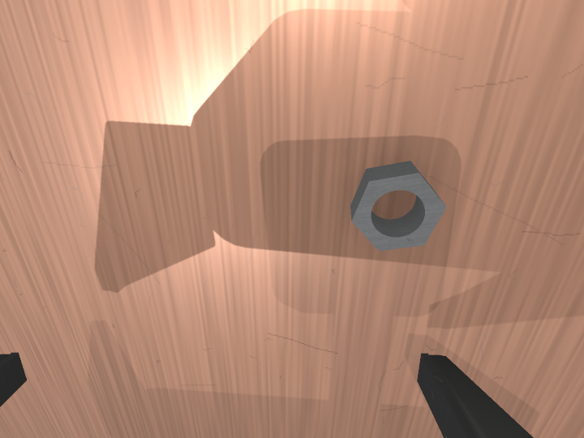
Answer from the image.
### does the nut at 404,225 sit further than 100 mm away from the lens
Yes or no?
no

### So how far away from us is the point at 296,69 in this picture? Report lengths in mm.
64

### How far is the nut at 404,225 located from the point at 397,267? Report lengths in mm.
15

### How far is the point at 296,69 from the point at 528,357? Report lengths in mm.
95

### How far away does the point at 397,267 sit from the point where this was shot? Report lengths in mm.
81

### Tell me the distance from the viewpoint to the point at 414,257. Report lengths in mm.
79

